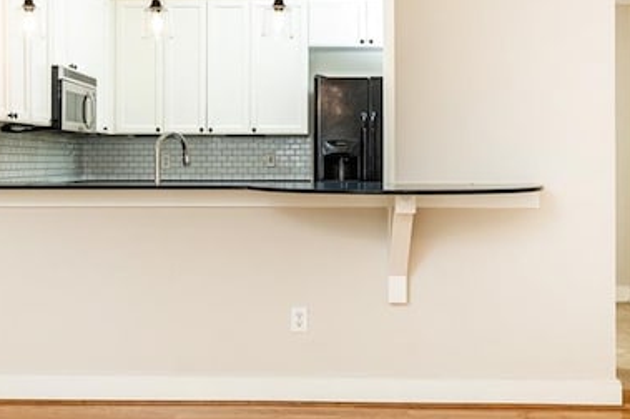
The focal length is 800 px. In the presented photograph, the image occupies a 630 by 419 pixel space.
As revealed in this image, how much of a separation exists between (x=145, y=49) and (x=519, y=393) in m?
3.74

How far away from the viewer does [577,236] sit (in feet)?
11.7

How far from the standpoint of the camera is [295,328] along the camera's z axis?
360cm

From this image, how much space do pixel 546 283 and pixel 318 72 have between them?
295 cm

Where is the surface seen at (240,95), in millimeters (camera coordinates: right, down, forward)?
(-555, -845, 5879)

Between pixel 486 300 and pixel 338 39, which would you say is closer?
pixel 486 300

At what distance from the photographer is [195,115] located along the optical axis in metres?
5.90

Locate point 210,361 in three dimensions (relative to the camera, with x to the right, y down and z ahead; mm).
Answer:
(-467, 675, 3616)

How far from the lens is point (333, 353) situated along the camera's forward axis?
3609 millimetres

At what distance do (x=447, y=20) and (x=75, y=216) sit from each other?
6.16ft

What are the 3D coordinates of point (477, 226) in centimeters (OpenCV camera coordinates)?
(72, 7, 357)

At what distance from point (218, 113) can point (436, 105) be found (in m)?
2.70

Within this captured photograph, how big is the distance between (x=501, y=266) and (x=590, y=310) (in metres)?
0.43

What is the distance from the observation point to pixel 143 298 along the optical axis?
3598 millimetres

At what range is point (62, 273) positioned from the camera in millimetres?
3591

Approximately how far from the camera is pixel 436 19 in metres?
3.50

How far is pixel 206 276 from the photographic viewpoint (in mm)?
3592

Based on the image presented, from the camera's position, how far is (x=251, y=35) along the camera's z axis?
19.2 ft

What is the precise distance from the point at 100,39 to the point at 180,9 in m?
0.64

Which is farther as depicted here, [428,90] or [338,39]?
[338,39]
